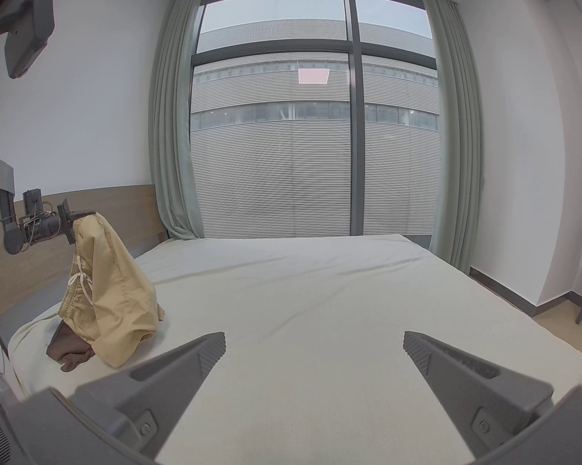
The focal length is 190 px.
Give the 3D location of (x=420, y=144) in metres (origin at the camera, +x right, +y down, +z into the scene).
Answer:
(1.051, -0.747, 1.284)

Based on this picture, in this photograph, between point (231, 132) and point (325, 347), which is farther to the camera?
point (231, 132)

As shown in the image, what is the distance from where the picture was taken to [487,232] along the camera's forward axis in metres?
1.10

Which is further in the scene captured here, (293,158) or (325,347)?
(293,158)

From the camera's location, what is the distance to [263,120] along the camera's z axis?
1429 millimetres

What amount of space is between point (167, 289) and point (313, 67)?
1.86 m

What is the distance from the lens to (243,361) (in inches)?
15.87

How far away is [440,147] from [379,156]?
1.750ft

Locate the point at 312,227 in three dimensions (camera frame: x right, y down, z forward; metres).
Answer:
(0.181, -0.041, 1.621)

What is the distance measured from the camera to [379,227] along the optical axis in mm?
1456

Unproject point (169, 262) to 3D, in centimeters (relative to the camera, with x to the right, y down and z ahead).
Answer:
(-71.1, 17.0, 101.7)

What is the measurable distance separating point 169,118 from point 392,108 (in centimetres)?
177.9

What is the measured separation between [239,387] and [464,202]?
1821mm

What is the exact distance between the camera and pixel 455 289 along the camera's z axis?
57.7 centimetres

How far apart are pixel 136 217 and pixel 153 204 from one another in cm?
21.2

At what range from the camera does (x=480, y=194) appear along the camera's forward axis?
114.6 centimetres

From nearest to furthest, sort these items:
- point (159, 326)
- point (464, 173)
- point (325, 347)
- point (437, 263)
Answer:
point (325, 347), point (159, 326), point (437, 263), point (464, 173)

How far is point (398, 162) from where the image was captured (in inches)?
52.76

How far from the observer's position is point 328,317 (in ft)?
1.79

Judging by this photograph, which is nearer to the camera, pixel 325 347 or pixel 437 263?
pixel 325 347

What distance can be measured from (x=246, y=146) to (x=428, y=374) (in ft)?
5.49

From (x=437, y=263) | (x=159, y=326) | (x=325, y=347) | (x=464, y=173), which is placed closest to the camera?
(x=325, y=347)

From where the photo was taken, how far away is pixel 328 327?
0.50 m
